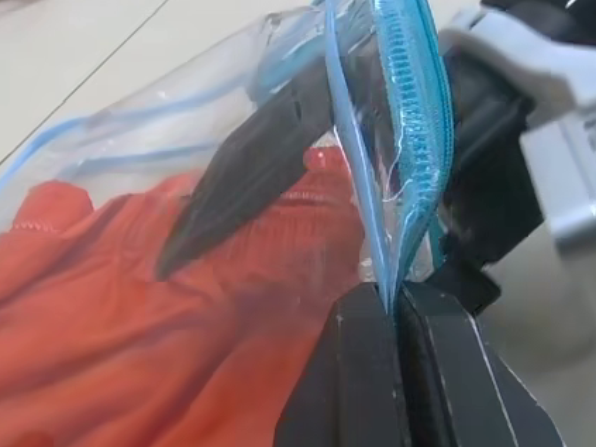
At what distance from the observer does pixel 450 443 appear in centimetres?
5.7

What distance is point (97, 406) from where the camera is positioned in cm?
16.7

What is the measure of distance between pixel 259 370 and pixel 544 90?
112 mm

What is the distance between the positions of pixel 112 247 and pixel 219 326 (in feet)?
0.191

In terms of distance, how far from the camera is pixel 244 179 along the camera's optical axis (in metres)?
0.142

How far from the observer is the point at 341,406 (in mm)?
60

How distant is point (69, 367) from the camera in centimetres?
17.7

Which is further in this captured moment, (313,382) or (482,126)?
(482,126)

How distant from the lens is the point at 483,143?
0.445 feet

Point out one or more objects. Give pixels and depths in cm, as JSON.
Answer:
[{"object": "zipper edging", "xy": [416, 133], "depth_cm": 10.3}]

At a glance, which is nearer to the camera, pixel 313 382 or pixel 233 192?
pixel 313 382

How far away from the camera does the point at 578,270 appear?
10.0 centimetres

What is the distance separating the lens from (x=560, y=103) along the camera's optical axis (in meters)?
0.121

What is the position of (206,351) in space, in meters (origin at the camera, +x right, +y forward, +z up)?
(-0.029, 0.175, -0.041)

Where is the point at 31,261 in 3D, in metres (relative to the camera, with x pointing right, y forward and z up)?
(-0.099, 0.210, -0.014)
